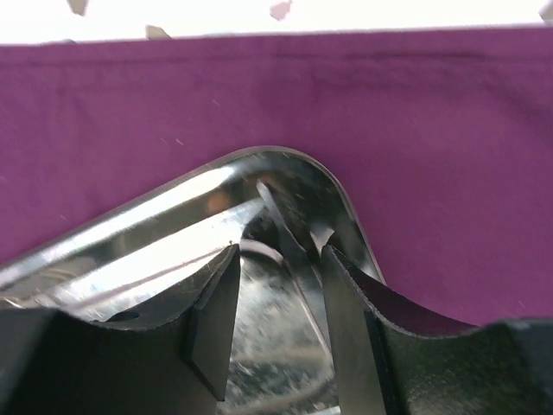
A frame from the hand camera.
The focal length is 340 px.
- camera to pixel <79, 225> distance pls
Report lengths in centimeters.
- approx. 16.7 centimeters
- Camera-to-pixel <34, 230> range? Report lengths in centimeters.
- approx. 17.2 centimeters
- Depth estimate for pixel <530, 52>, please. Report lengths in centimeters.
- approx. 12.1 centimeters
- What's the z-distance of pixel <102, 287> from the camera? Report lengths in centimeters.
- approx. 17.7 centimeters
